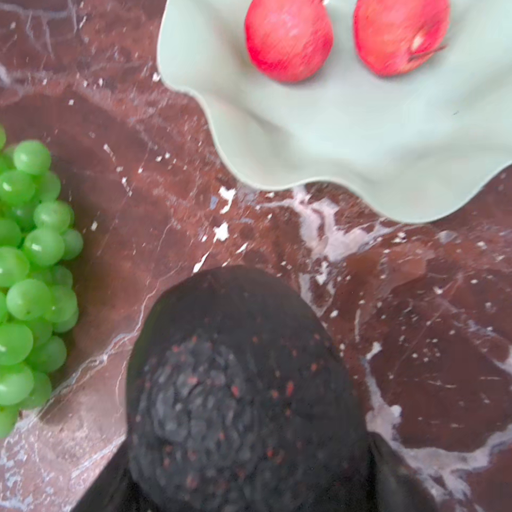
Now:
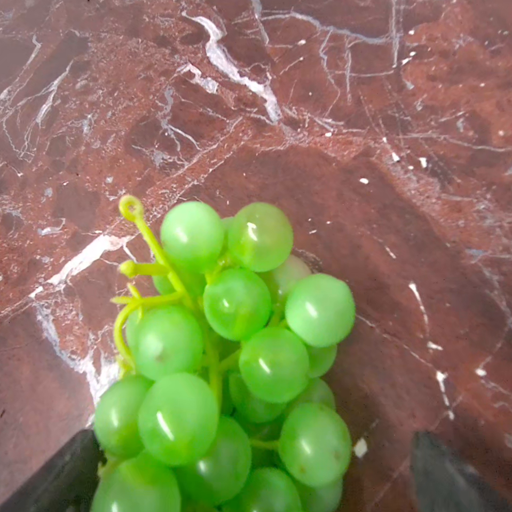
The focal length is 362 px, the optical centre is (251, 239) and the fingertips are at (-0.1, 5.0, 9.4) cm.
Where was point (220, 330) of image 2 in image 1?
out of view
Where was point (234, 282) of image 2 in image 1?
out of view
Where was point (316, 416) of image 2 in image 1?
[49, 205]
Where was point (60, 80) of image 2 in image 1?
out of view
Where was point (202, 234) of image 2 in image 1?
out of view
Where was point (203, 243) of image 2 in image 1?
out of view
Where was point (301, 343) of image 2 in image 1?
[25, 173]
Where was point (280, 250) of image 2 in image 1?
out of view
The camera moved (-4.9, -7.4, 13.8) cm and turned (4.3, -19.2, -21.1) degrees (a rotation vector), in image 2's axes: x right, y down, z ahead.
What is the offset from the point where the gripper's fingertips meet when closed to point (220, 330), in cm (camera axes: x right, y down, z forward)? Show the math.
In image 1: out of view, so can't triangulate
Depth ≈ 9.7 cm
Right of the camera = (x − centre x) × depth ÷ focal length = (220 − 251) × 9.7 ÷ 362 = -0.8 cm
Down from the camera = (y − centre y) × depth ÷ focal length = (330 − 239) × 9.7 ÷ 362 = 2.4 cm
From the fingertips = (right, down, depth) − fingertips = (-0.8, 2.4, 9.7) − (-0.1, 5.0, 9.4) = (-0.7, -2.6, 0.3) cm
Would the fingertips close on that exact spot? no
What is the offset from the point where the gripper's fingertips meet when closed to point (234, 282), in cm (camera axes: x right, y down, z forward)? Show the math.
In image 1: out of view, so can't triangulate
Depth ≈ 9.6 cm
Right of the camera = (x − centre x) × depth ÷ focal length = (234 − 251) × 9.6 ÷ 362 = -0.5 cm
Down from the camera = (y − centre y) × depth ÷ focal length = (282 − 239) × 9.6 ÷ 362 = 1.1 cm
From the fingertips = (right, down, depth) − fingertips = (-0.5, 1.1, 9.6) − (-0.1, 5.0, 9.4) = (-0.4, -3.9, 0.2) cm
Would the fingertips close on that exact spot? no
